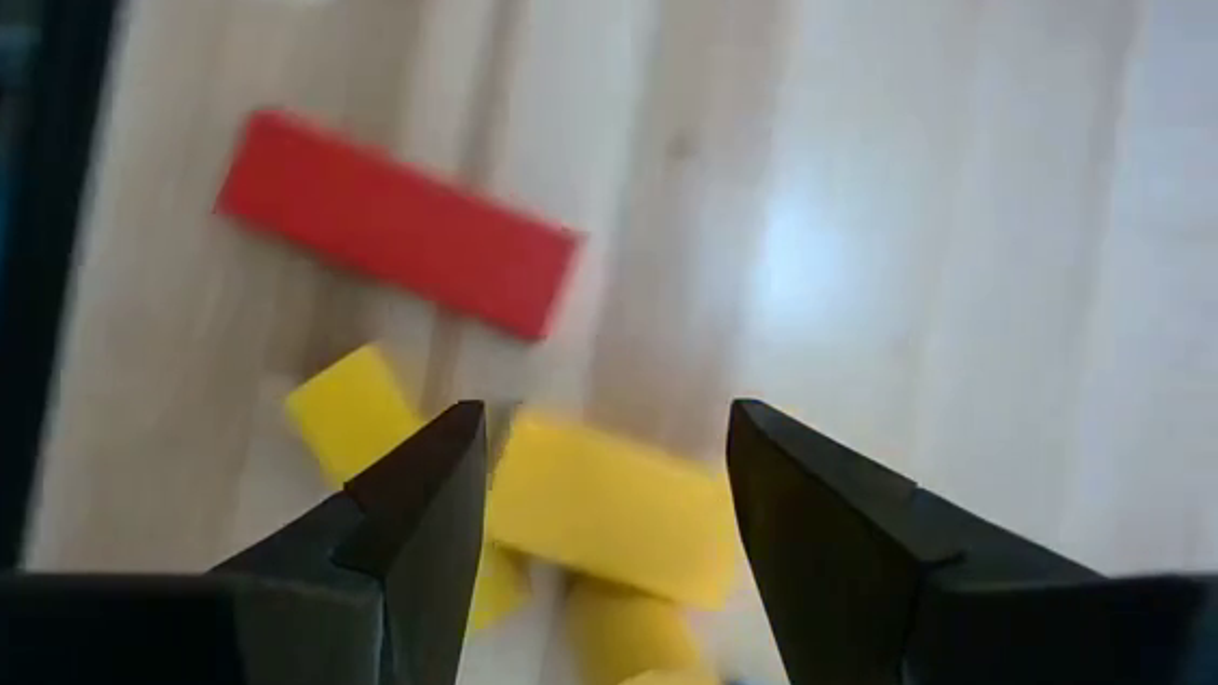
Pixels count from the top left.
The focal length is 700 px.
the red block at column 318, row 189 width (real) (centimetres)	3
